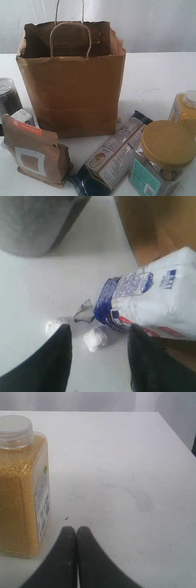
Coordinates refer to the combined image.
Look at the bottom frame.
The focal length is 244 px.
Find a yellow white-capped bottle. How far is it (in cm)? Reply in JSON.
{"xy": [15, 492], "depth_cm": 24.1}
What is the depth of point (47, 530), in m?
0.34
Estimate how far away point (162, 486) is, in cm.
42.3
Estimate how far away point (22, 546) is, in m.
0.29
